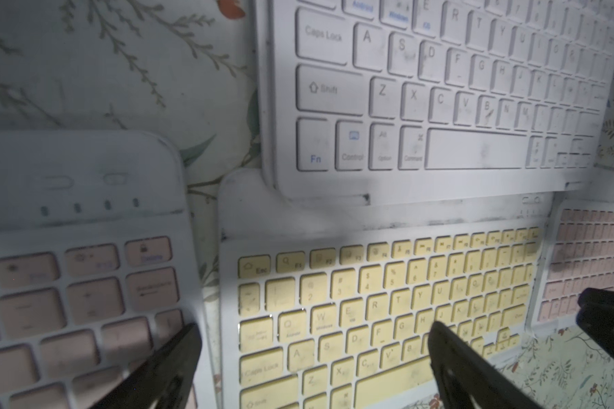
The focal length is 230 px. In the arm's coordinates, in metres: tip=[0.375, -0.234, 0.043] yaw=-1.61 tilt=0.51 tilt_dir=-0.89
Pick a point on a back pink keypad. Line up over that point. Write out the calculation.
Back pink keypad: at (82, 305)
Where the gripper would land: (294, 303)
Error right in the picture ≈ -0.082 m
Error up in the picture ≈ 0.018 m
Picture right, in the arm's axes = (cos(yaw), sin(yaw)) = (cos(-1.61), sin(-1.61)) = (-0.039, -0.999)
Picture up, in the arm's axes = (-sin(yaw), cos(yaw)) = (0.999, -0.039)
Move = error right * picture right + error up * picture up = -0.082 * (-0.039, -0.999) + 0.018 * (0.999, -0.039) = (0.021, 0.081) m
Target = tip + move = (0.375, -0.234) + (0.021, 0.081) = (0.396, -0.153) m
Distance to move = sqrt(0.021^2 + 0.081^2) = 0.084 m
Lined up already (within 0.02 m)? 0.084 >= 0.02, so no
